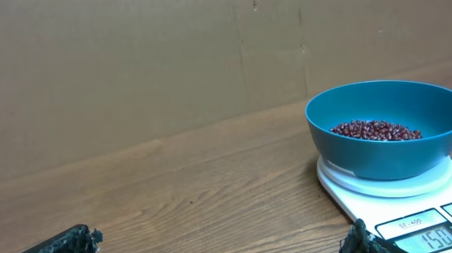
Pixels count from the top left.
From the tips of the fingers, how far forward along the approach axis is the bowl seen at column 421, row 105? Answer: roughly 25.5cm
Would the display seen at column 434, row 239 remain out ahead of the end effector after it moves 21cm forward? Answer: nope
The display seen at column 434, row 239 sits on which side of the fingers, left or right? Answer: right
Measure the sideways offset of the bowl seen at column 421, row 105 from the jaws. Answer: right 25.5cm
If the end effector travels 24cm straight along where it's pointed, does it stop short of the scale seen at column 419, row 211? Answer: nope
Vertical misalignment, gripper frame, to the display seen at column 434, row 239: how much and which way? Answer: down 11.1cm
